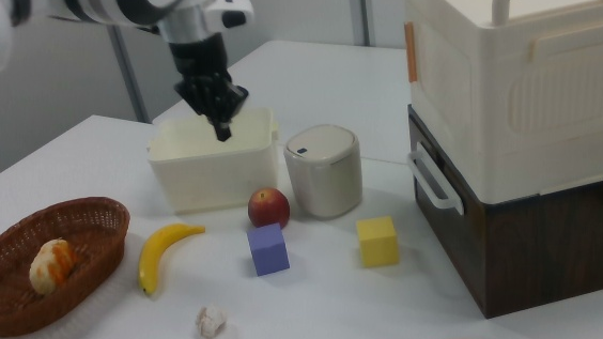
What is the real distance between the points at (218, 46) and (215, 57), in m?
0.016
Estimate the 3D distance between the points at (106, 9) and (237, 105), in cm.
23.9
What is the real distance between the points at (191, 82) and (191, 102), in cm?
3.7
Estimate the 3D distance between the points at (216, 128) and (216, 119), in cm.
2.2
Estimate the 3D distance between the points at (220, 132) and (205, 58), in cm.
13.6
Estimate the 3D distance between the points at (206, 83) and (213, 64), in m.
0.044
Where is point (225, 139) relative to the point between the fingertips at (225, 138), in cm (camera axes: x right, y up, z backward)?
0.2, -0.2, 1.0
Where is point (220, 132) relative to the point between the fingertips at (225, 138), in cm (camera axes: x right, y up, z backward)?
-0.3, 0.8, 2.2
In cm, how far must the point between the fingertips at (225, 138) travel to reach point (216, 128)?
2.6
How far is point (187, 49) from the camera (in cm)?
88.4
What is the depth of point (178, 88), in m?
0.980
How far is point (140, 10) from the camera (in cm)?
75.6
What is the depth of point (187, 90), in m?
0.979
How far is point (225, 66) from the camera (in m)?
0.925
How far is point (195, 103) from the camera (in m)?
0.986
